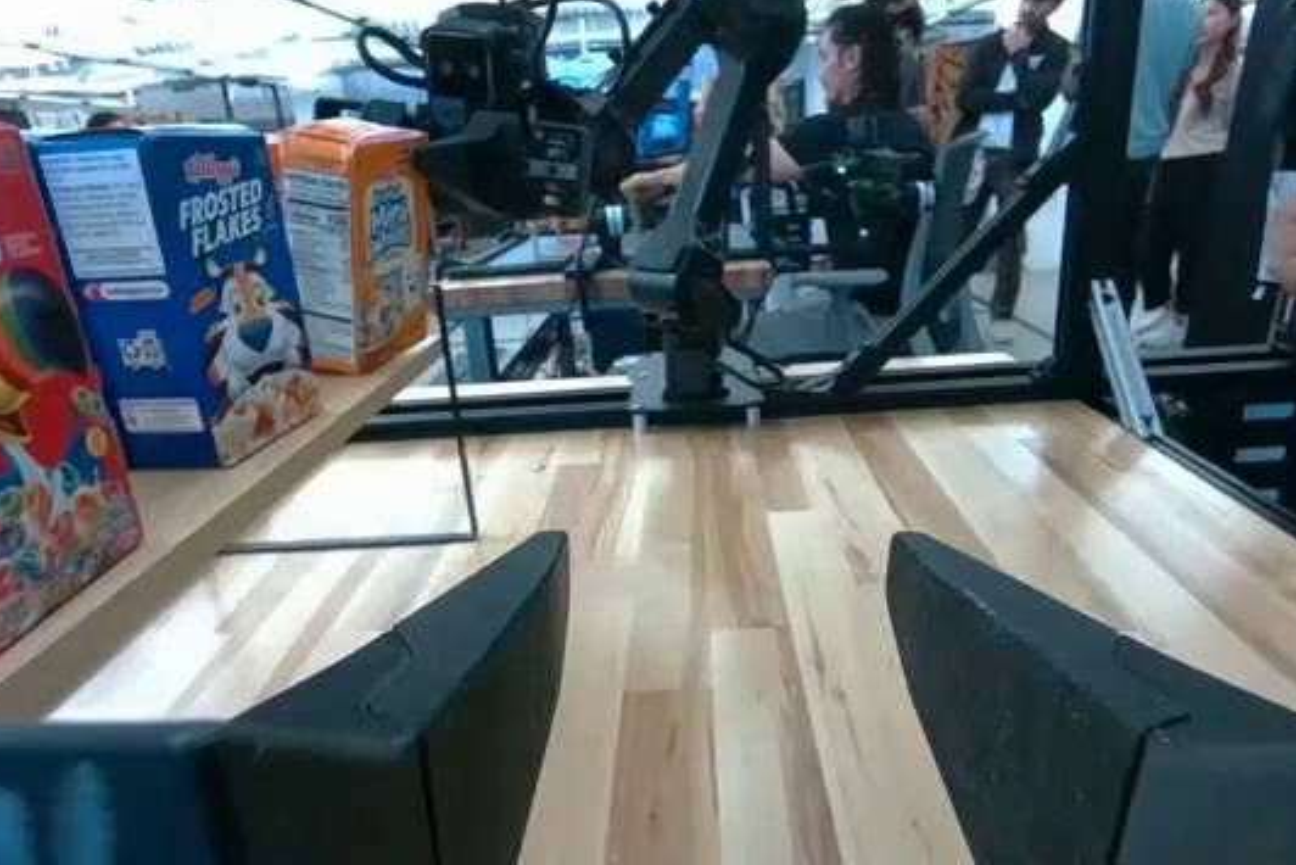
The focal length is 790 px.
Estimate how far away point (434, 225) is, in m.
0.47
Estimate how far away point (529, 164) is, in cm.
49.3
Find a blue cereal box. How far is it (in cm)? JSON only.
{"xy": [162, 196], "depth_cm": 26.7}
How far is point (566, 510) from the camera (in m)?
0.59
